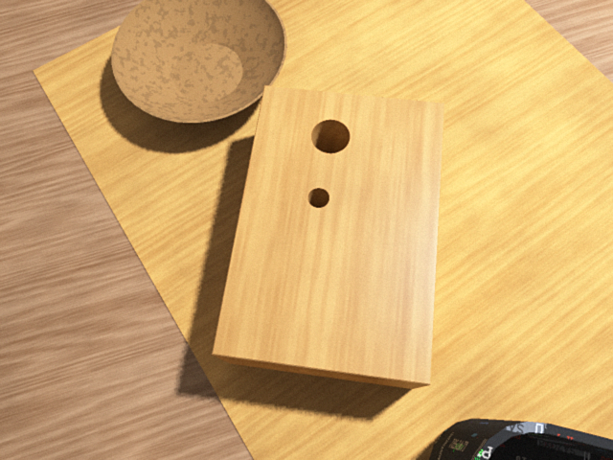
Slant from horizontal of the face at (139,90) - 42 degrees
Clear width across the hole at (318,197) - 1 centimeter
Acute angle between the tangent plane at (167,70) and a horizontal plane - 34 degrees
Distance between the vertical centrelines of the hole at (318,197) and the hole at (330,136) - 4 centimeters
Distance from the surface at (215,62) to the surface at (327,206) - 15 centimeters
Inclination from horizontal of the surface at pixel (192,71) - 0 degrees
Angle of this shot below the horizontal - 70 degrees
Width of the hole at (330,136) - 2 centimeters
